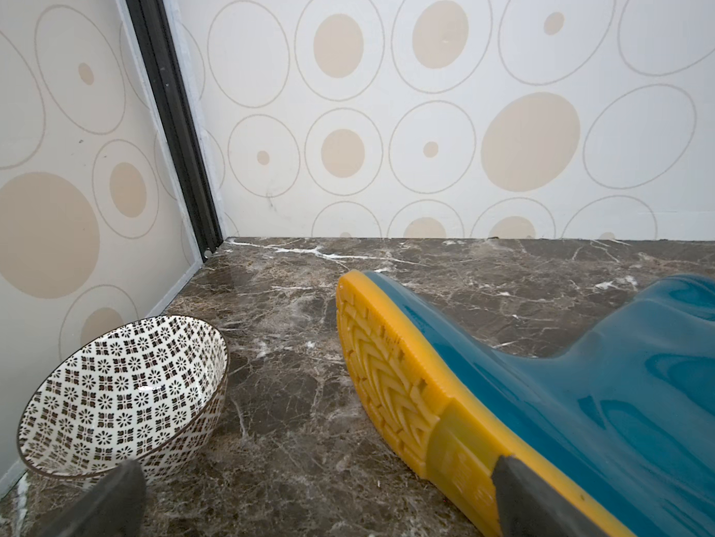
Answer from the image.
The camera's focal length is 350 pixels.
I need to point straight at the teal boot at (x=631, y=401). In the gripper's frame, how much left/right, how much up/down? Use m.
Move 0.16 m to the right and 0.05 m down.
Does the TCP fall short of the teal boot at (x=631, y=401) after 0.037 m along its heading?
yes
